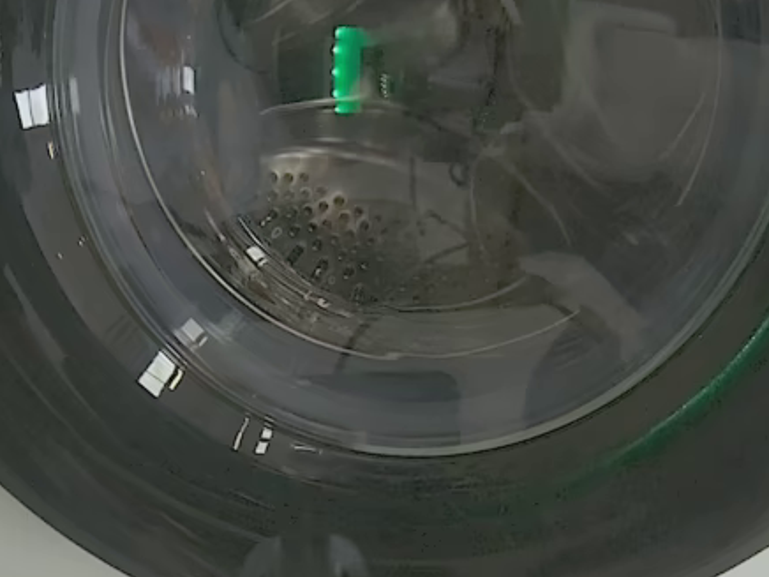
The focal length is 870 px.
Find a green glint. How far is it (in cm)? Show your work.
Position in the image: (348, 53)
Endpoints: (350, 27), (350, 113)
Apparent size = 113 - 27 = 86 px
True size ≈ 3.2 cm
Distance = focal length * true size / apparent size = 870 * 3.2 / 86 = 32.4 cm
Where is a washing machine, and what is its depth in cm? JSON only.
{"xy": [480, 180], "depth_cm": 35.5}
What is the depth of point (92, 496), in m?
0.377
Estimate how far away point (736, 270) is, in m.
0.326
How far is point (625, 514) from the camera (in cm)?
35.2
